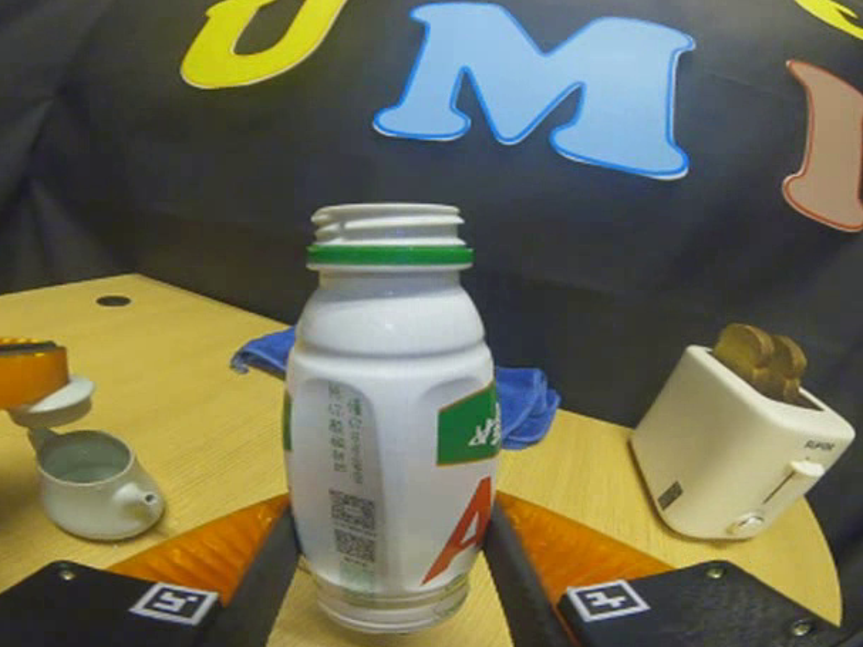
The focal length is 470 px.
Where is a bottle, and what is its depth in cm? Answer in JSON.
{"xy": [388, 369], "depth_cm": 9.7}
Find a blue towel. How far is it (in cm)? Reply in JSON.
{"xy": [528, 397], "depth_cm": 43.2}
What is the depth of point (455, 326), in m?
0.101
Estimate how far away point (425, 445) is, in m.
0.102
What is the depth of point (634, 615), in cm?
6.4
